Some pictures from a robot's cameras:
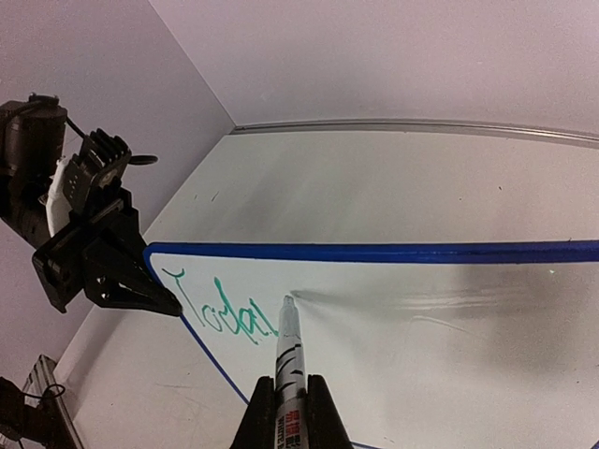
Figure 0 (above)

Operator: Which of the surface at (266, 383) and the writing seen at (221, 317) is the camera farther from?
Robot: Depth comparison of the surface at (266, 383) and the writing seen at (221, 317): the farther is the writing seen at (221, 317).
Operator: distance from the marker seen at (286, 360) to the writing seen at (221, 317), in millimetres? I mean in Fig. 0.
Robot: distance from the marker seen at (286, 360) to the writing seen at (221, 317) is roughly 105 mm
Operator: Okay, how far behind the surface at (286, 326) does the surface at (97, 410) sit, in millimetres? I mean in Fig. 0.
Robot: The distance from the camera to the surface at (97, 410) exceeds that to the surface at (286, 326) by 282 mm.
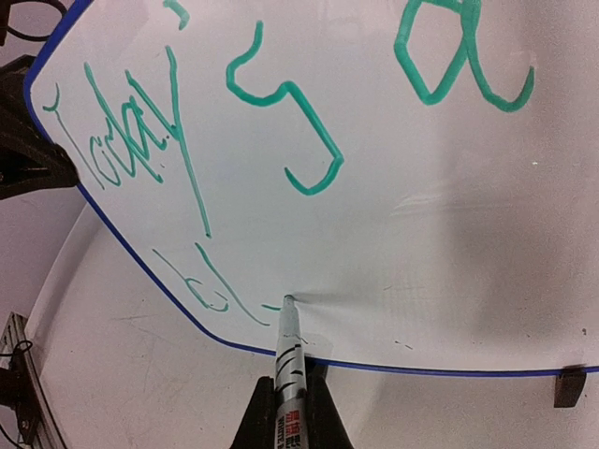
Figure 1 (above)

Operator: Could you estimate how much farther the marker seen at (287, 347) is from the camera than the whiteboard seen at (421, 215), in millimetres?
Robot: Along the optical axis, the marker seen at (287, 347) is offset behind the whiteboard seen at (421, 215) by 21 mm.
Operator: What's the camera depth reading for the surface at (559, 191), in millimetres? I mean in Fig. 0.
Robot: The surface at (559, 191) lies at roughly 294 mm from the camera.
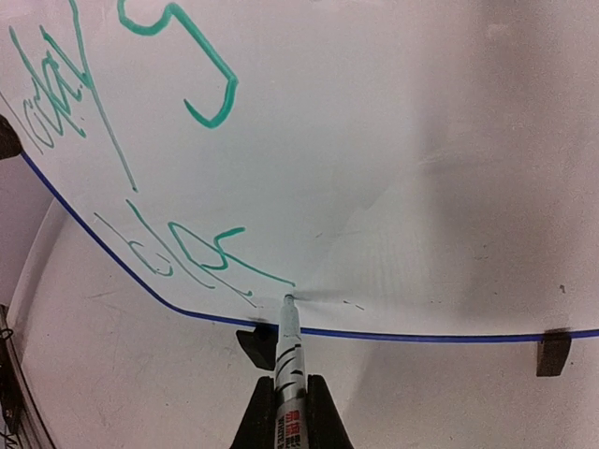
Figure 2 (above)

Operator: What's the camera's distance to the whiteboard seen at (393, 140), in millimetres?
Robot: Relative to the camera, the whiteboard seen at (393, 140) sits at a depth of 73 mm.
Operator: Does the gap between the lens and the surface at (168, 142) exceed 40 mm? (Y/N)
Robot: Y.
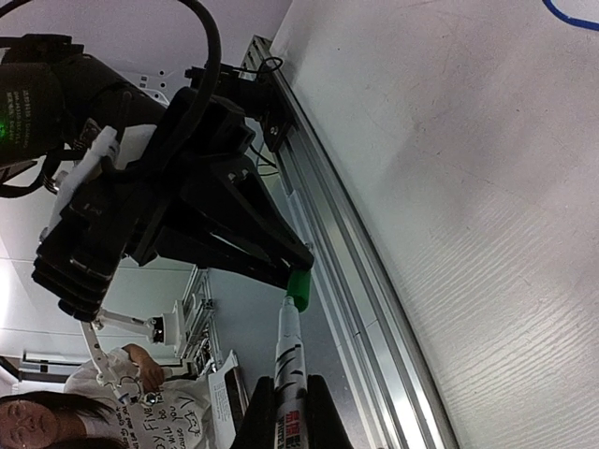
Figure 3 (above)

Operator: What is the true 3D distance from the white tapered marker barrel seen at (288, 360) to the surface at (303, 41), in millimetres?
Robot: The distance separating the white tapered marker barrel seen at (288, 360) and the surface at (303, 41) is roughly 503 mm.
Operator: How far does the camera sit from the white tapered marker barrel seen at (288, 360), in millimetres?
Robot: The distance from the camera to the white tapered marker barrel seen at (288, 360) is 102 mm.
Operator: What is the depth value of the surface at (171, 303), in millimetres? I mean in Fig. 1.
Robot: The depth of the surface at (171, 303) is 299 mm.
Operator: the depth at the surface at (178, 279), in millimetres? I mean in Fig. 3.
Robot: Relative to the camera, the surface at (178, 279) sits at a depth of 1834 mm.
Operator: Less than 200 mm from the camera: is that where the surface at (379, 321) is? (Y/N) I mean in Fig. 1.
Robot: Y.
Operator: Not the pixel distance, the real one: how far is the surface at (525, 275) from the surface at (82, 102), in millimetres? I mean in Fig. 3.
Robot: The estimated distance from the surface at (82, 102) to the surface at (525, 275) is 294 mm.
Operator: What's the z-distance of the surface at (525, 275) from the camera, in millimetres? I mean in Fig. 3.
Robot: Measured from the camera, the surface at (525, 275) is 173 mm away.
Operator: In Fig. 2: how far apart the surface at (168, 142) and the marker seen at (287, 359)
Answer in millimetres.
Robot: The direct distance between the surface at (168, 142) and the marker seen at (287, 359) works out to 82 mm.
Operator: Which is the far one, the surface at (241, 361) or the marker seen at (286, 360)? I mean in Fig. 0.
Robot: In terms of distance to the camera, between the surface at (241, 361) and the marker seen at (286, 360) the larger belongs to the surface at (241, 361).
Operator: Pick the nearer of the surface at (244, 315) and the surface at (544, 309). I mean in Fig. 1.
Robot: Of the surface at (244, 315) and the surface at (544, 309), the camera is closer to the surface at (544, 309).
